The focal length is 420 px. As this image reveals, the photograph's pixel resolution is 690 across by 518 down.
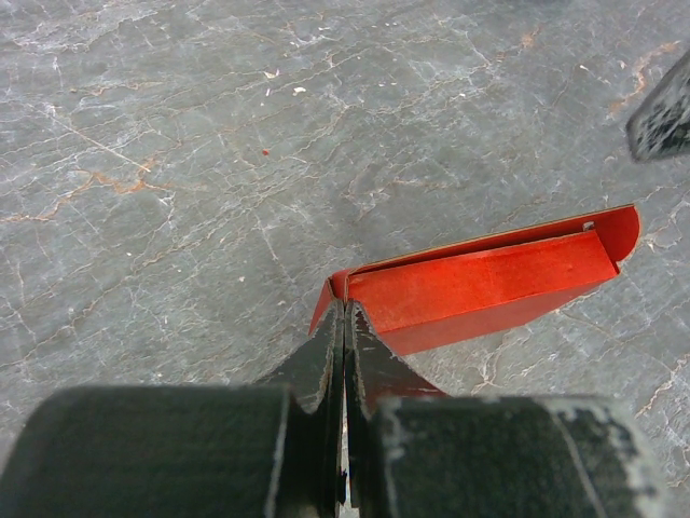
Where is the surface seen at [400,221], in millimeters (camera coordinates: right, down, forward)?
(31, -25, 272)

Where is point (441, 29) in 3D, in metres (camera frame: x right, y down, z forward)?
(0.080, -0.204, 0.373)

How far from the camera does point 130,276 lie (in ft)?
0.741

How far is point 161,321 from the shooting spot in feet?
0.716

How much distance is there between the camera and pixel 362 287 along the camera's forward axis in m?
0.158

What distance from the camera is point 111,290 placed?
0.221m

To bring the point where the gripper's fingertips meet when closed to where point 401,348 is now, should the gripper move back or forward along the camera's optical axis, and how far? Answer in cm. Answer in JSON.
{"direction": "forward", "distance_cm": 5.1}

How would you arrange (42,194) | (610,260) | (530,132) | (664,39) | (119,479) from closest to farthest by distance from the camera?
(119,479) < (610,260) < (42,194) < (530,132) < (664,39)

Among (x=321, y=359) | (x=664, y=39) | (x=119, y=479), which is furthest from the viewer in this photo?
(x=664, y=39)

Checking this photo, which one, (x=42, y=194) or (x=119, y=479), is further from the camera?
(x=42, y=194)

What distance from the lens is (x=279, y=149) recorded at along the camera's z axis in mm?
282

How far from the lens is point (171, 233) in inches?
9.49

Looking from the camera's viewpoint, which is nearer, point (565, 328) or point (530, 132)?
point (565, 328)

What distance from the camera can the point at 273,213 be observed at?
0.848 ft

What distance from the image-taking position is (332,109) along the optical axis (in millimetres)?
306

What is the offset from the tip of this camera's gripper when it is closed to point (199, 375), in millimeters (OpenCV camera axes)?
(-73, 38, 61)

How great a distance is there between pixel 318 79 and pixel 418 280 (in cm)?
21.7

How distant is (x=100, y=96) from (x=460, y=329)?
270 millimetres

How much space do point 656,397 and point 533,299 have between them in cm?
14.0

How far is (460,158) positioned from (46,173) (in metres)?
0.266

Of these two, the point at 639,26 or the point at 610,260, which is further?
the point at 639,26

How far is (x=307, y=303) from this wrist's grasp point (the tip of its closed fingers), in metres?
0.090

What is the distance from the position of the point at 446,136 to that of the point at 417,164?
0.039m

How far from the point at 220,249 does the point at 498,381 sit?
17.3 cm

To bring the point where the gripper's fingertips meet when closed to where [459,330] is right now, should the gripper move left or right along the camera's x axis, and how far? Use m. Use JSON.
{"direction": "right", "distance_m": 0.053}

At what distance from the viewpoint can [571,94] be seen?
14.31 inches

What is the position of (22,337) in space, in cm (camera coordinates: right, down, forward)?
(-16.0, 3.8, 20.3)
